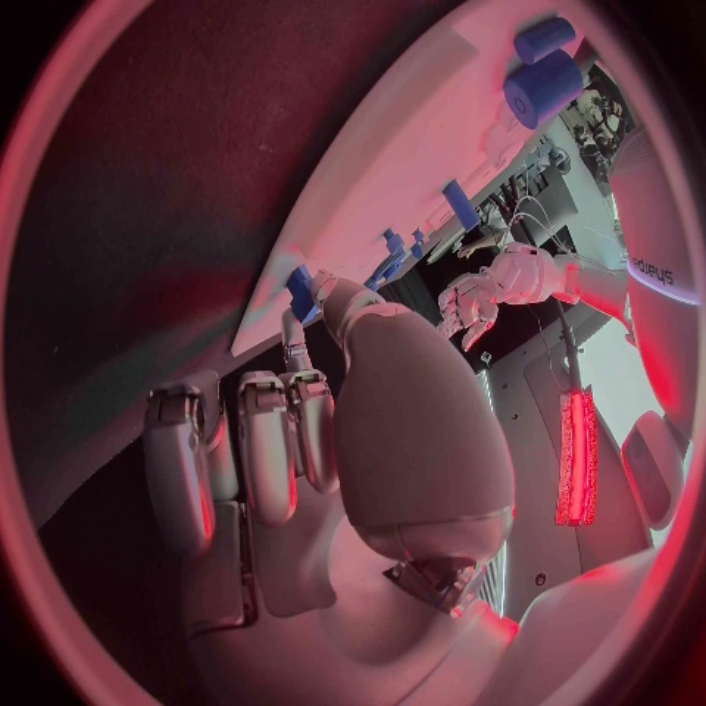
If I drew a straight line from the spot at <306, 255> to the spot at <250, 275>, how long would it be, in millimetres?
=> 39 millimetres
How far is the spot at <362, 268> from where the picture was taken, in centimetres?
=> Around 23.5 centimetres.
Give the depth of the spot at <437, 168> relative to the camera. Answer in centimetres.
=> 9.6 centimetres, roughly.
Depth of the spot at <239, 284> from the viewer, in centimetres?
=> 10.3 centimetres, roughly.
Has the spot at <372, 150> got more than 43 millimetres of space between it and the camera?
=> yes
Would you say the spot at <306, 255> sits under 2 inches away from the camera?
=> no
